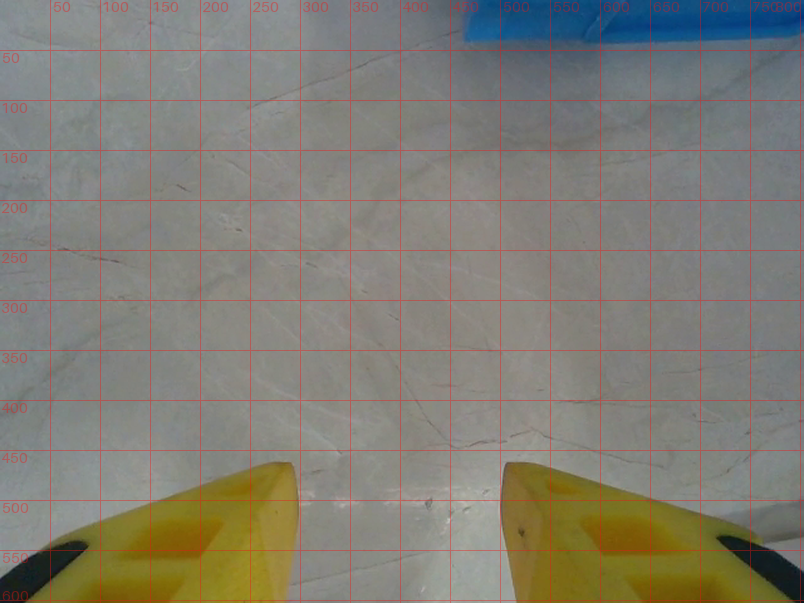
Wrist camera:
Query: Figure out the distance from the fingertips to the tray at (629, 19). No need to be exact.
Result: Around 15 centimeters.
